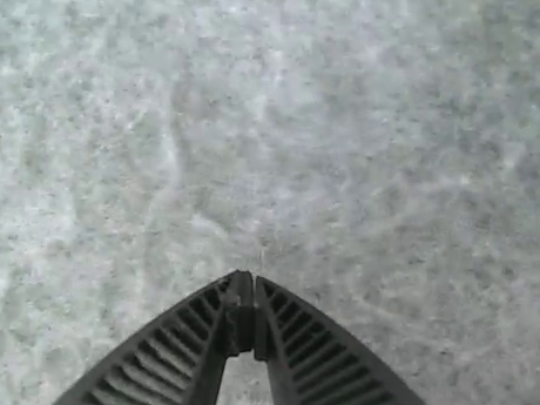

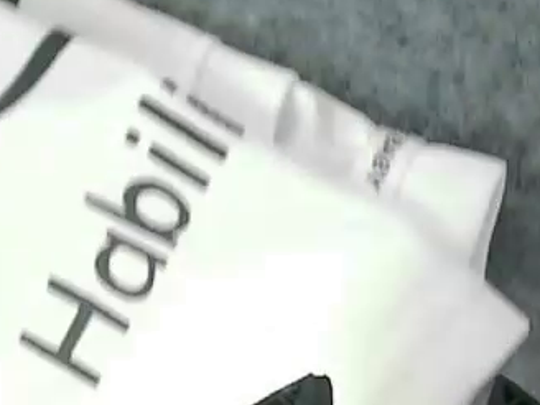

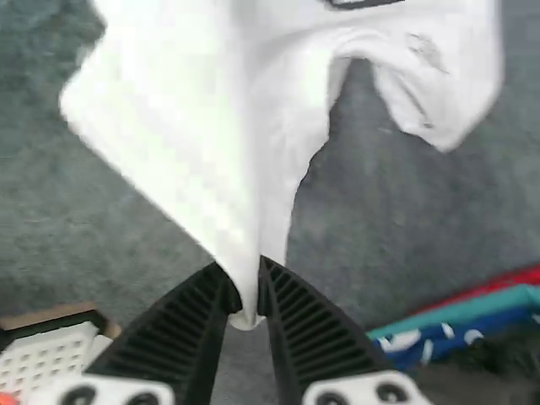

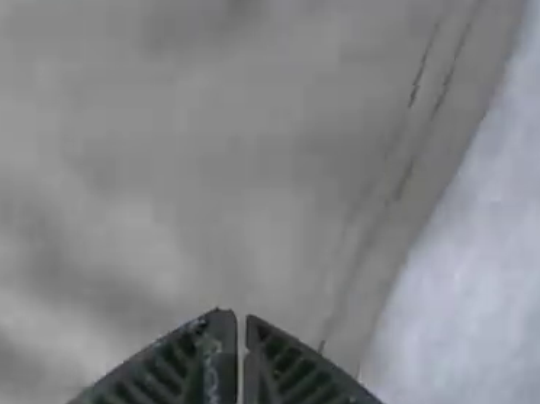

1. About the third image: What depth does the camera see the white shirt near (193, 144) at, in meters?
~0.15 metres
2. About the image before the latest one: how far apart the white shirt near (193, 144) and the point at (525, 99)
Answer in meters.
~0.26 metres
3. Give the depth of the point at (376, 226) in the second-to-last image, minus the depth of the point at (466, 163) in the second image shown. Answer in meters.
0.11 metres
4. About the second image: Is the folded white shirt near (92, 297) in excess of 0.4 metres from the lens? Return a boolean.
false
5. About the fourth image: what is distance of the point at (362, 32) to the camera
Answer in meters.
~0.17 metres
